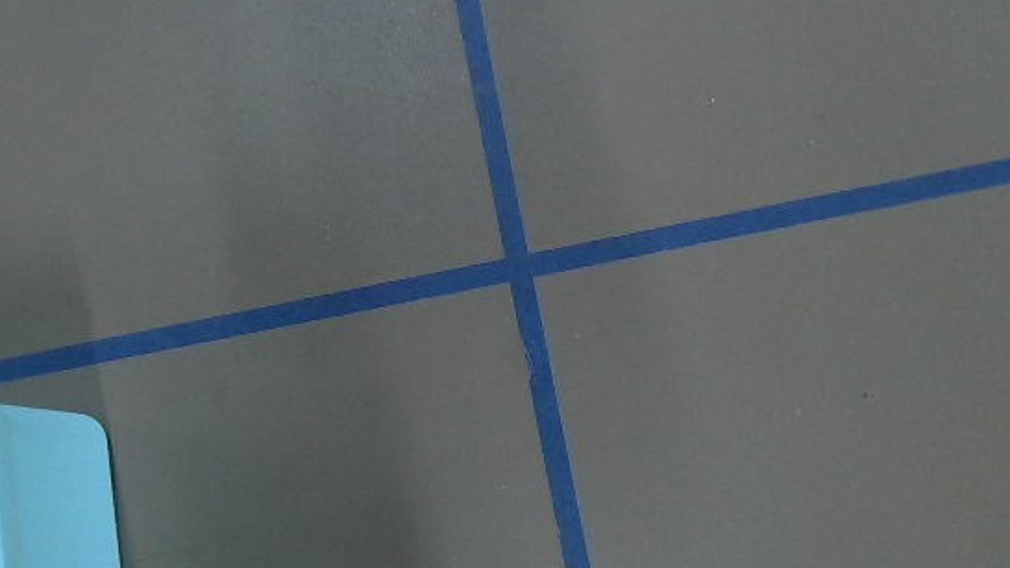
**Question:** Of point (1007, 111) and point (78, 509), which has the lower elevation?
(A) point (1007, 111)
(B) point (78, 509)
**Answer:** (A) point (1007, 111)

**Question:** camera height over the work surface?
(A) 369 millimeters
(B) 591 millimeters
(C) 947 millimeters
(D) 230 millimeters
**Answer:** (A) 369 millimeters

